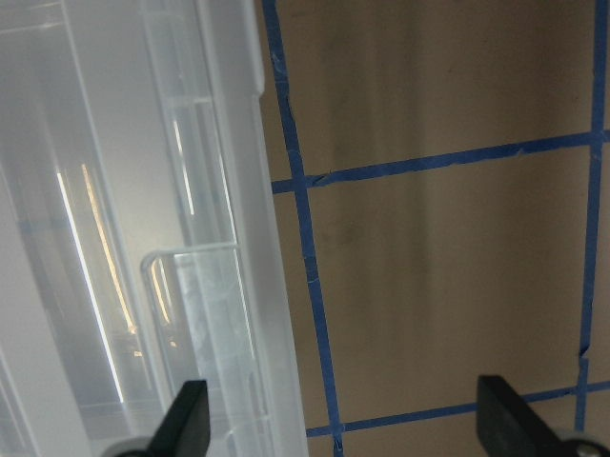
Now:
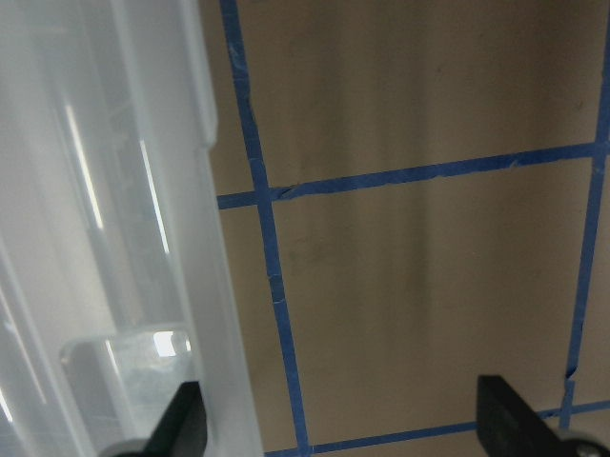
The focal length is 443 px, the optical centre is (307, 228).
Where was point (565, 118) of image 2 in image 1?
[563, 110]
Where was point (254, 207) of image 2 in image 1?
[292, 193]
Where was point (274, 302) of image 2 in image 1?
[309, 281]
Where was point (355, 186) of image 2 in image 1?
[379, 173]
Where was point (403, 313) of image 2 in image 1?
[425, 292]
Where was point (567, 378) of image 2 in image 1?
[581, 355]
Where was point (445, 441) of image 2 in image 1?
[468, 419]
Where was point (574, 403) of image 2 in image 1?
[589, 381]
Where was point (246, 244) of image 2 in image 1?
[284, 227]
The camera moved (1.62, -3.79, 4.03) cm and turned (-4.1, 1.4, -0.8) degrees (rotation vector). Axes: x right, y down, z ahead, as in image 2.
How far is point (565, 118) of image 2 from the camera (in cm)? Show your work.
Same point in image 1: (563, 110)
Lens distortion: small
Corrected for the turn = (563, 110) rotated by (4.1, -1.4, 0.8) degrees = (556, 81)
Parallax in y = 81 − 118 = -37 px
Pixels from centre = 81 − 228 = -147 px
Depth = (focal length × move down − pixels from centre × move ahead) / parallax = (443 × (-3.79) − (-147) × 4.03) / (-37) = (-1678.97 − (-592.41)) / (-37) = -1086.56 / (-37) = 29.4 cm
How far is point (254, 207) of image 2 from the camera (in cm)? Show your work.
Same point in image 1: (292, 193)
Lens distortion: small
Corrected for the turn = (292, 193) rotated by (4.1, -1.4, 0.8) degrees = (282, 161)
Parallax in y = 161 − 207 = -46 px
Pixels from centre = 161 − 228 = -67 px
Depth = (focal length × move down − pixels from centre × move ahead) / parallax = (443 × (-3.79) − (-67) × 4.03) / (-46) = (-1678.97 − (-270.01)) / (-46) = -1408.96 / (-46) = 30.6 cm
